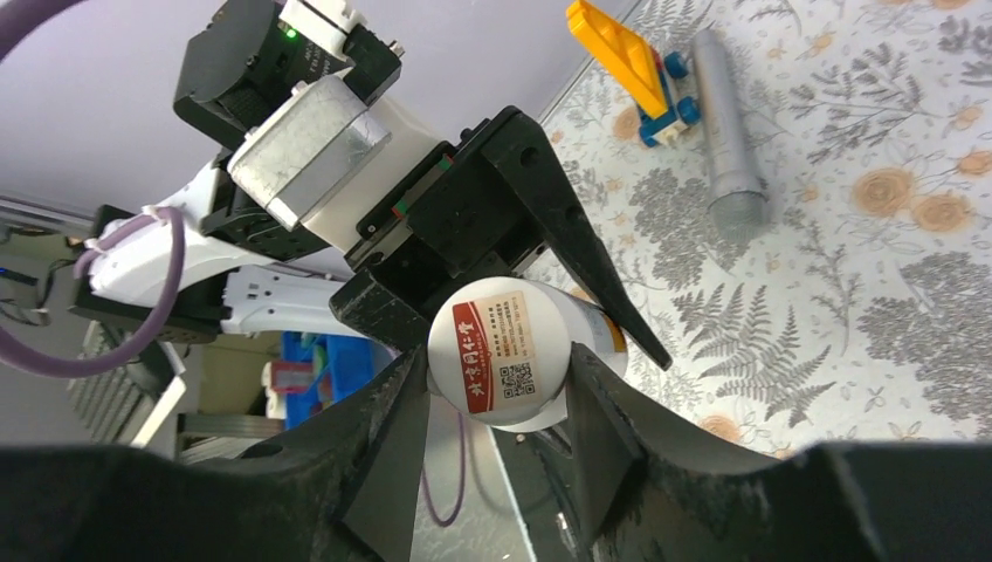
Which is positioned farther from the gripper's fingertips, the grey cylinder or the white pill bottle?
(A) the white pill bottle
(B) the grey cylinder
(B) the grey cylinder
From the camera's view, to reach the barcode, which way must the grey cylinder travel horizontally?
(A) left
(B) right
(A) left
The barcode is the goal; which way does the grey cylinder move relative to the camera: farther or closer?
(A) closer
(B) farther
(A) closer
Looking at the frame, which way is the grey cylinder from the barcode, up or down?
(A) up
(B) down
(A) up
